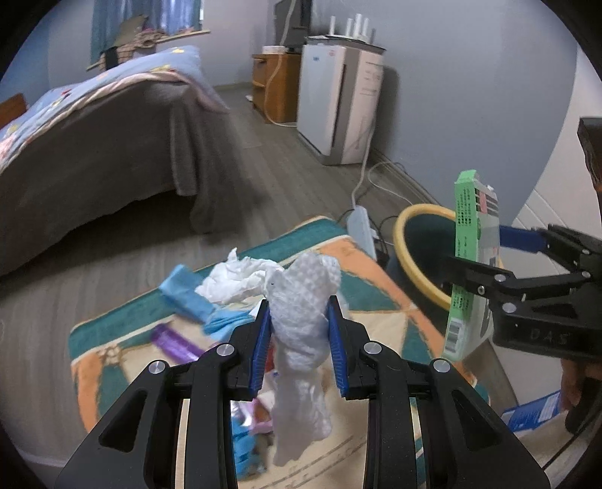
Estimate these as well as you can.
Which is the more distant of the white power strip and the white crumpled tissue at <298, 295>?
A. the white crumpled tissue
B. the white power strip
B. the white power strip
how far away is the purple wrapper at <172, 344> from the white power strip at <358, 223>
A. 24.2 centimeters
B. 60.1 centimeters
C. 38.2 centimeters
B. 60.1 centimeters
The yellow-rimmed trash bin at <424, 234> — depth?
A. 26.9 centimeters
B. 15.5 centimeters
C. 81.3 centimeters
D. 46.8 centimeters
D. 46.8 centimeters
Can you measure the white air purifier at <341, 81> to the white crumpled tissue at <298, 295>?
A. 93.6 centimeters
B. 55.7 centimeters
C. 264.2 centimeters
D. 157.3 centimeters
A. 93.6 centimeters
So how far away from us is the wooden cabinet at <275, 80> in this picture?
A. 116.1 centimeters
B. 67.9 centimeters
A. 116.1 centimeters
